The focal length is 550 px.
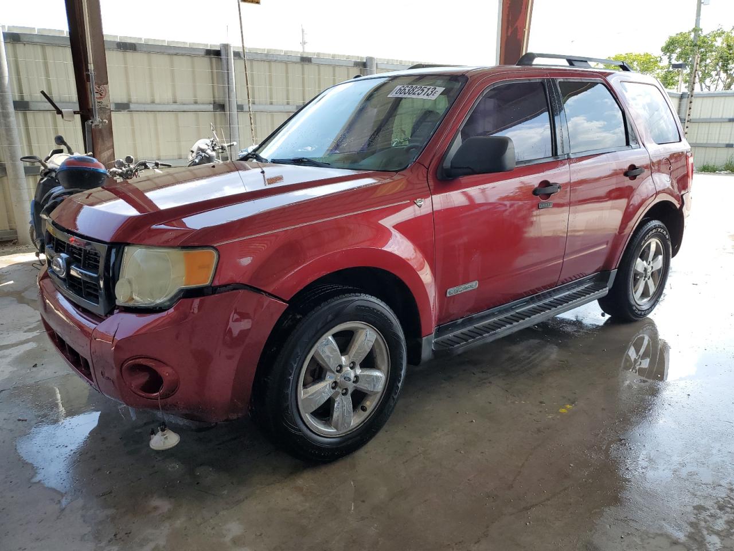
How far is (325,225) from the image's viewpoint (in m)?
2.27

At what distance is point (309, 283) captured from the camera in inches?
89.0

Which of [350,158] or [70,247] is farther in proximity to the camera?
[350,158]

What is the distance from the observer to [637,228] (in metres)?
3.97

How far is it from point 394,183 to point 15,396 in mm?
2459

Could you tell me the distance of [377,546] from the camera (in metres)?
2.02

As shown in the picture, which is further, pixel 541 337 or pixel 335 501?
pixel 541 337

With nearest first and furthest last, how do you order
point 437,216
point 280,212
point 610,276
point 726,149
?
point 280,212
point 437,216
point 610,276
point 726,149

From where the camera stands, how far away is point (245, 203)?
7.42 ft

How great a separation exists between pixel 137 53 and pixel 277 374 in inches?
271

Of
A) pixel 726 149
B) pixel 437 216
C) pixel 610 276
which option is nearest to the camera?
pixel 437 216

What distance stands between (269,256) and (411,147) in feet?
3.44

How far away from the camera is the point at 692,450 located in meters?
2.62

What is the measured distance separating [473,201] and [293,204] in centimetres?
99

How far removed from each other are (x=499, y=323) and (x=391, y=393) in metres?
0.83

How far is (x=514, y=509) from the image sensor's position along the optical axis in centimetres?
221

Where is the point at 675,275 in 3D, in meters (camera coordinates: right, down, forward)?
(3.07, 0.00, 5.52)

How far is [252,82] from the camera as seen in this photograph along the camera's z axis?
344 inches

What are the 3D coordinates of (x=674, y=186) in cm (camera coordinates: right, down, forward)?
(228, -66, 411)

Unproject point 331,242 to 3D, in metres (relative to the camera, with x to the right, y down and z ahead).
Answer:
(-0.14, -0.13, 2.26)

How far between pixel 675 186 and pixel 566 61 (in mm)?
1241

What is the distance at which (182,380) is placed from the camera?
80.9 inches

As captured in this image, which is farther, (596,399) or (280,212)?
(596,399)
